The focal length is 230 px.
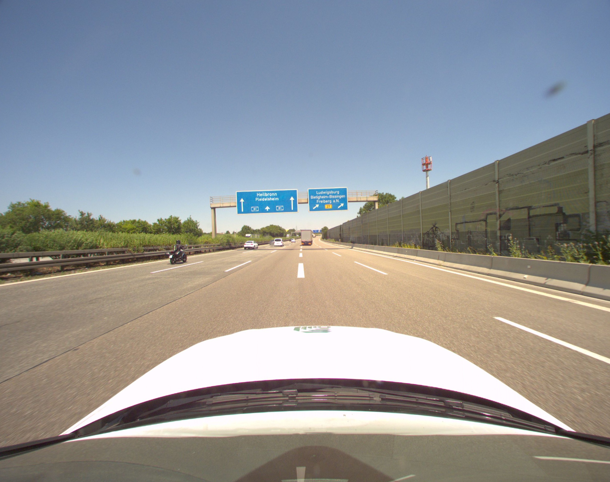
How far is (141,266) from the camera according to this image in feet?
45.9

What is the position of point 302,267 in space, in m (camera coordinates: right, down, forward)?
(-0.40, 1.55, 13.10)

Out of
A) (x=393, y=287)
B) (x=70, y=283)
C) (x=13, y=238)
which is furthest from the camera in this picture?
(x=13, y=238)

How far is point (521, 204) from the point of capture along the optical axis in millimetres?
10472

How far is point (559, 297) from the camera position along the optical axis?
5.96 metres

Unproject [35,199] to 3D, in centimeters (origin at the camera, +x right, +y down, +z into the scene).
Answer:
(-3692, -527, 3075)

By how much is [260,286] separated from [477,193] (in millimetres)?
13411

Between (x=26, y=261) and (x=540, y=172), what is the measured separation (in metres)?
22.2

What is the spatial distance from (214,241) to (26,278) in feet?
78.3

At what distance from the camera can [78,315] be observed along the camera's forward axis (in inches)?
184

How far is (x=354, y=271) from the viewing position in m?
10.9

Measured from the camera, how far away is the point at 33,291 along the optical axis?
7.10 m

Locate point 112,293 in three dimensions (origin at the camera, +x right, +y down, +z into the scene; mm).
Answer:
(-5918, 1598, 6877)

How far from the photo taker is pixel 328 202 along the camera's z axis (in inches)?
1358

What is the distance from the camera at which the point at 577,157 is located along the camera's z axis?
8.16 m

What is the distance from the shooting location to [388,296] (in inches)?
240

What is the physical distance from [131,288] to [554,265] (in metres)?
13.6

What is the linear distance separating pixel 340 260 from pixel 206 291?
1144 centimetres

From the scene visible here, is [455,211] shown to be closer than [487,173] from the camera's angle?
No

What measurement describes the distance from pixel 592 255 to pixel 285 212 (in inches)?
1203

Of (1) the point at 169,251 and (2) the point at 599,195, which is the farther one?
(1) the point at 169,251

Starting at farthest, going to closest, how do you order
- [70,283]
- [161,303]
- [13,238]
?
[13,238] → [70,283] → [161,303]

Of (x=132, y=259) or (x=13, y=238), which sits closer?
(x=13, y=238)
